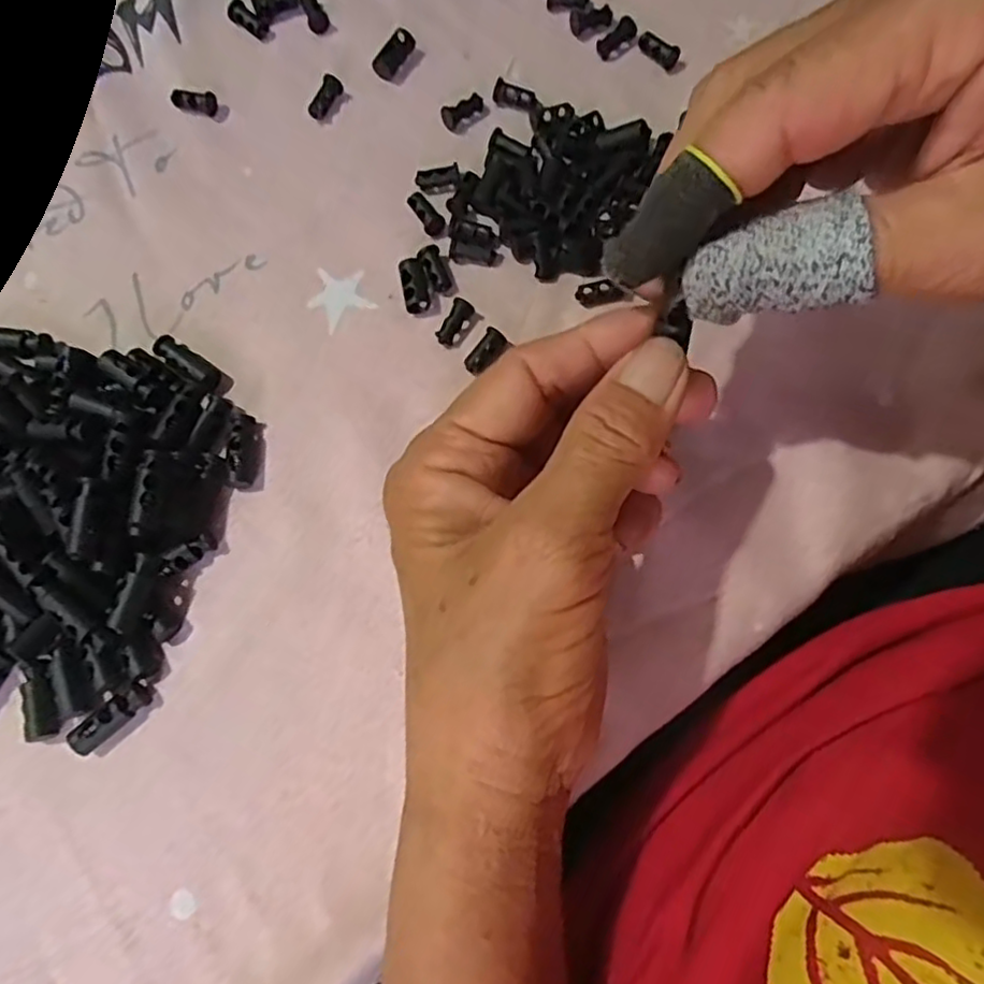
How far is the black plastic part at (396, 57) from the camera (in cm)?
27.3
